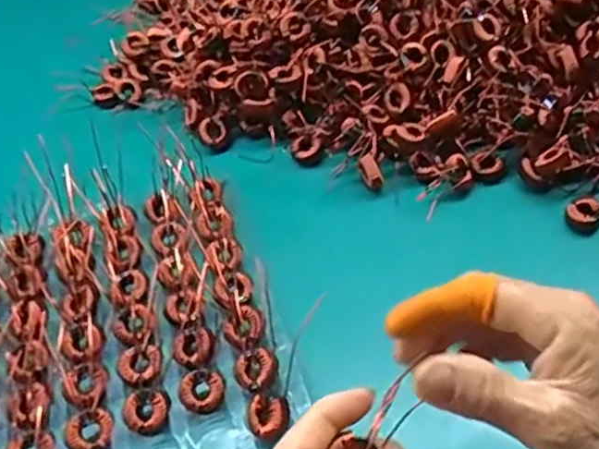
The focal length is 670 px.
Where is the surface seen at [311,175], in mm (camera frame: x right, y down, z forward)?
(11, -39, 536)

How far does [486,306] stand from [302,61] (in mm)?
345

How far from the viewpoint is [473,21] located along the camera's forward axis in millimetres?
513

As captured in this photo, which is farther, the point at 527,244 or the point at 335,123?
the point at 335,123

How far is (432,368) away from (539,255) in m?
0.24

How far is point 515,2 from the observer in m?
0.52

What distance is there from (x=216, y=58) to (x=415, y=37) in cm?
17.4

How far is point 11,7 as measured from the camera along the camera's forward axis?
0.83 meters

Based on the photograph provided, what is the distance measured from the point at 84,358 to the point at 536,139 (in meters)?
0.35

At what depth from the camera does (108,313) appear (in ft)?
1.53

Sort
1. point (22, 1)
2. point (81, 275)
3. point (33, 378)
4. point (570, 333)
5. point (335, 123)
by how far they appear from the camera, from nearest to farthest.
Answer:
point (570, 333) → point (33, 378) → point (81, 275) → point (335, 123) → point (22, 1)

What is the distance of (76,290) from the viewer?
1.580 feet

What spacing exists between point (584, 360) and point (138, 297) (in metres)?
0.31

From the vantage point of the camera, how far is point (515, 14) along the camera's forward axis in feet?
1.71

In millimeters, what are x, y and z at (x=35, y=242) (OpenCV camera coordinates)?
(-192, 13, 521)

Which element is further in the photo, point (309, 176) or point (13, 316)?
point (309, 176)

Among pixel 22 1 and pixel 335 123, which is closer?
pixel 335 123

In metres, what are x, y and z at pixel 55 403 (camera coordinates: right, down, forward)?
(-0.146, 0.108, 0.426)

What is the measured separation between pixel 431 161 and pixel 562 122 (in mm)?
104

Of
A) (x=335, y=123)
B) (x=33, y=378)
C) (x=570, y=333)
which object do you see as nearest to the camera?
(x=570, y=333)

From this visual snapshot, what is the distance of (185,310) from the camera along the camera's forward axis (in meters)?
0.46

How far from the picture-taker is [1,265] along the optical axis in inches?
19.98

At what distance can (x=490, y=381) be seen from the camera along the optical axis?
25.3 centimetres
